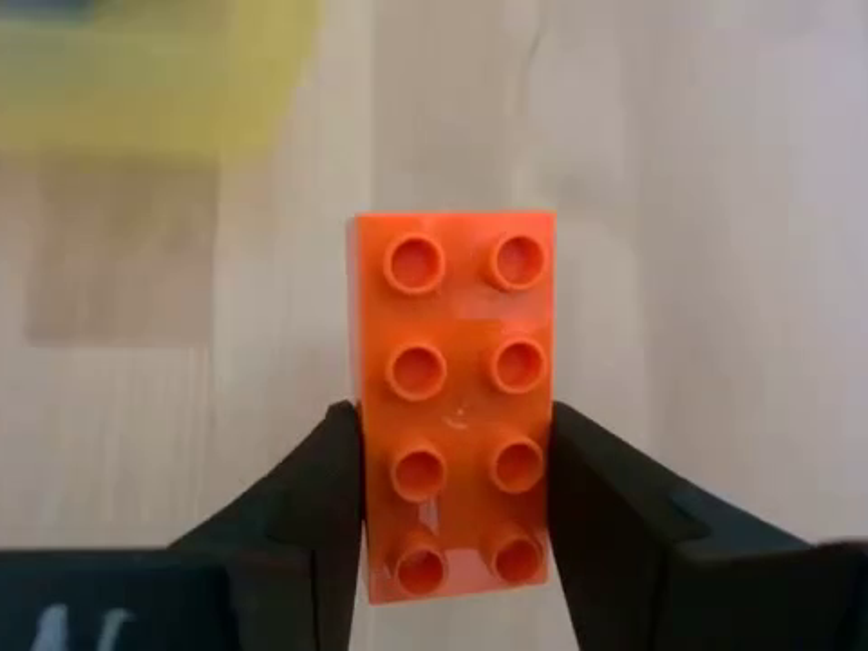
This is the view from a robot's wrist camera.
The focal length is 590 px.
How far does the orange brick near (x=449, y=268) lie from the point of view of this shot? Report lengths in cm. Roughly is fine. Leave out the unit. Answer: 9
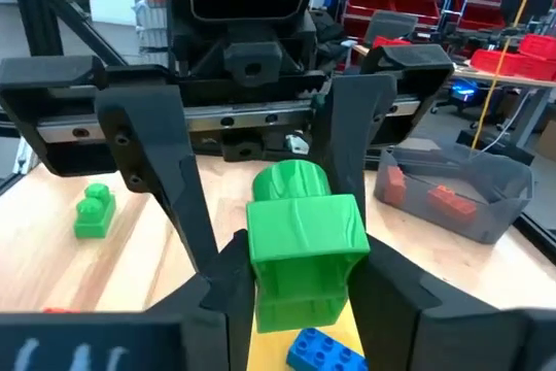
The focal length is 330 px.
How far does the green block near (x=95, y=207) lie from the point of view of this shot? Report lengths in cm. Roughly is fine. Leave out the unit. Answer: 36
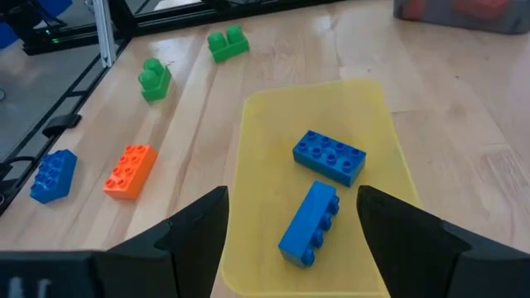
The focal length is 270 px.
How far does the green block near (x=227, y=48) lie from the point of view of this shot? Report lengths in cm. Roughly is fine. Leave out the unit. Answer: 43
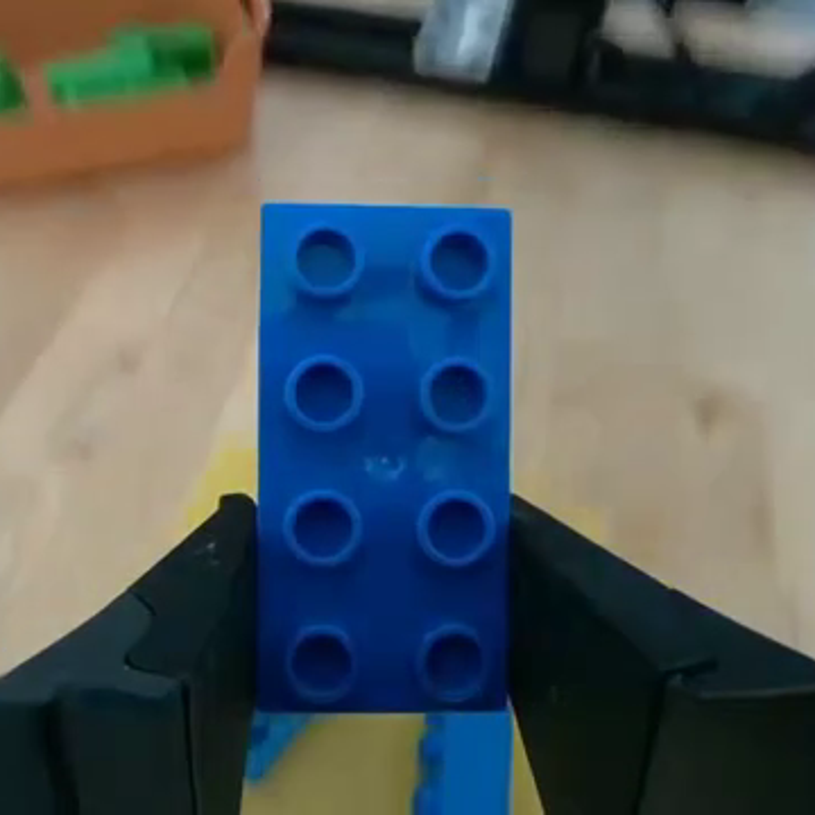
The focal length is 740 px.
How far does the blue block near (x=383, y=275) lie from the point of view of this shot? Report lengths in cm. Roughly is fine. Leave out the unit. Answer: 10
